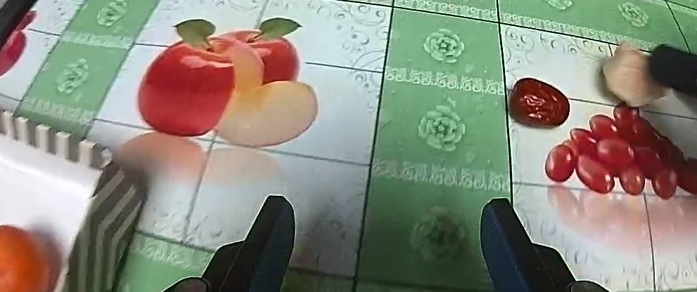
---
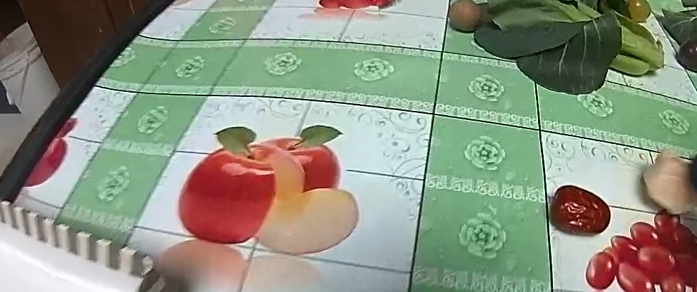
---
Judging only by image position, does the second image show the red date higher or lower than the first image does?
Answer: Lower
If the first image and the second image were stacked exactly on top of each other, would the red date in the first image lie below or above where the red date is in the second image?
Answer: Above
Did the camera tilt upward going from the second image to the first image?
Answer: No
